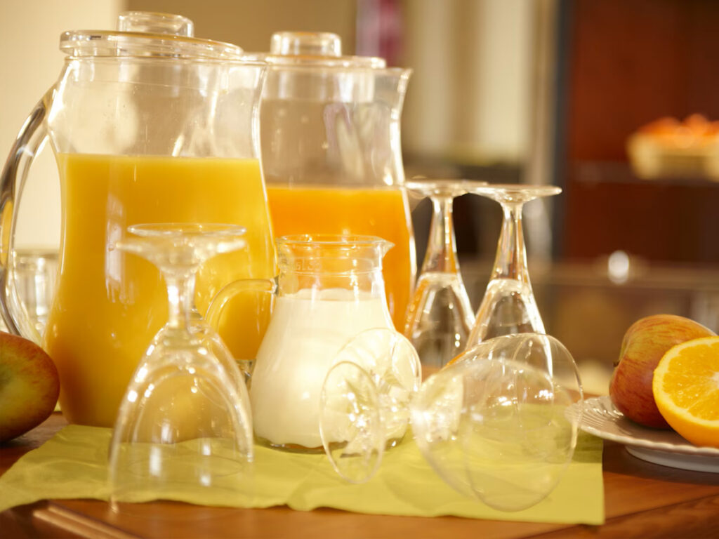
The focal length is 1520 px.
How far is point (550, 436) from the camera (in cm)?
78.3
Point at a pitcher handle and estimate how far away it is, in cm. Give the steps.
Pixel: (229, 296)
Edge pixels: (243, 278), (245, 381)
Size in the image = sqrt((245 - 243)^2 + (381 - 278)^2) = 103 px
Physical size: about 5.8 cm
Depth = focal length * physical size / size in the image = 1520 * 5.8 / 103 = 85.6 cm
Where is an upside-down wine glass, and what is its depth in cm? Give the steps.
Pixel: (182, 387)
Edge pixels: (180, 500), (185, 223)
Size in the image = sqrt((185 - 180)^2 + (500 - 223)^2) = 277 px
Physical size: about 14.2 cm
Depth = focal length * physical size / size in the image = 1520 * 14.2 / 277 = 77.9 cm
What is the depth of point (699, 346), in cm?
88.5
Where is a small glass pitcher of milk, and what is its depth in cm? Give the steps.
Pixel: (312, 329)
Edge pixels: (269, 446), (345, 236)
Size in the image = sqrt((345 - 269)^2 + (446 - 236)^2) = 223 px
Physical size: about 12.6 cm
Depth = focal length * physical size / size in the image = 1520 * 12.6 / 223 = 85.9 cm
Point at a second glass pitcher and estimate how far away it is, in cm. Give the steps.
Pixel: (337, 150)
Edge pixels: (296, 34), (399, 329)
Size in the image = sqrt((399 - 296)^2 + (329 - 34)^2) = 312 px
Physical size: about 21.0 cm
Depth = focal length * physical size / size in the image = 1520 * 21.0 / 312 = 102.3 cm
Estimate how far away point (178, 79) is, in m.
0.899
